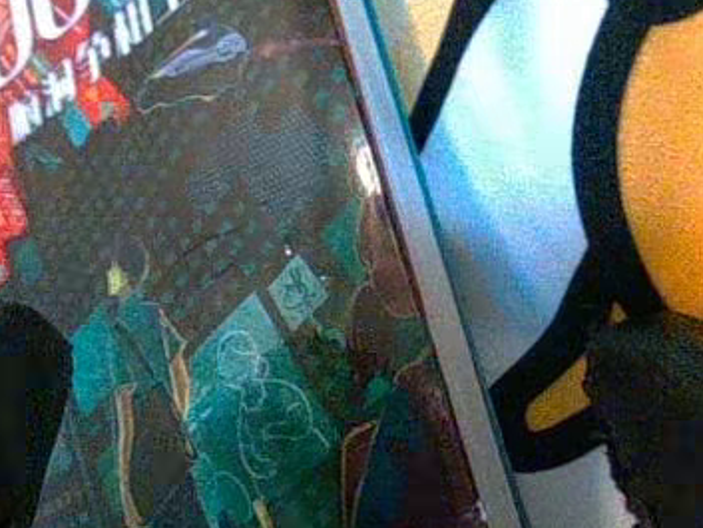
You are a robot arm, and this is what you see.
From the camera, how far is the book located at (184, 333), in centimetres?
Roughly 12.0 centimetres from the viewpoint.

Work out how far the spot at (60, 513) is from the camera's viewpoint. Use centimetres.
Its depth is about 13.0 centimetres.

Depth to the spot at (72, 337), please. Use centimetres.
Estimated at 13.4 centimetres.

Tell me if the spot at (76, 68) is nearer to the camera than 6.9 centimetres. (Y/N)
N

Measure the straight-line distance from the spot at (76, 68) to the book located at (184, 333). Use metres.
Roughly 0.058 metres.

